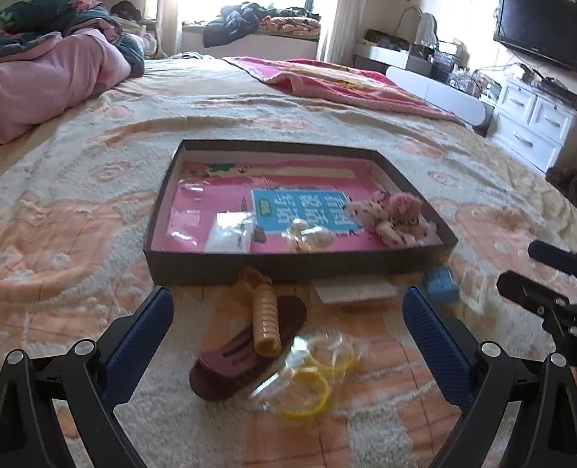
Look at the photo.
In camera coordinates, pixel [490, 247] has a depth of 32.1 cm.
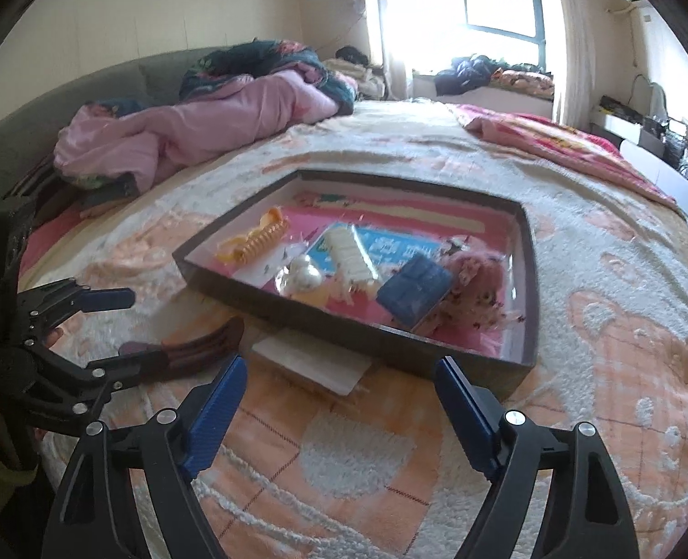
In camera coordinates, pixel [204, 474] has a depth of 11.3 cm.
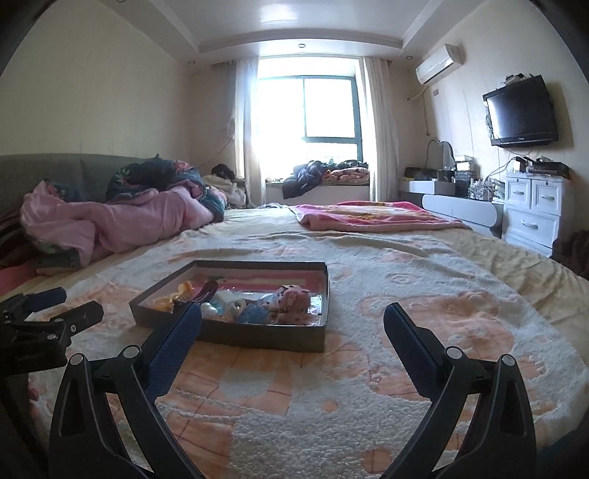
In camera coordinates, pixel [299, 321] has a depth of 27.1 cm.
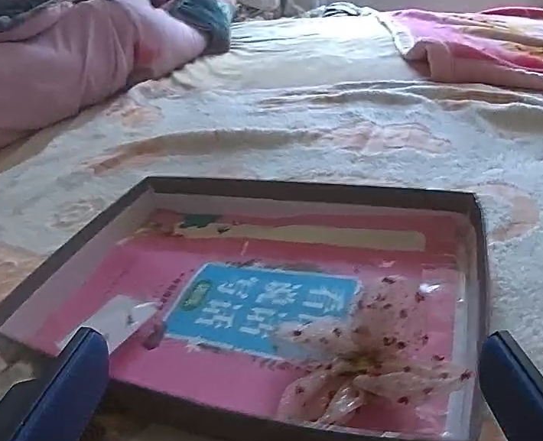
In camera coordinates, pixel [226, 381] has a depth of 26.2 cm.
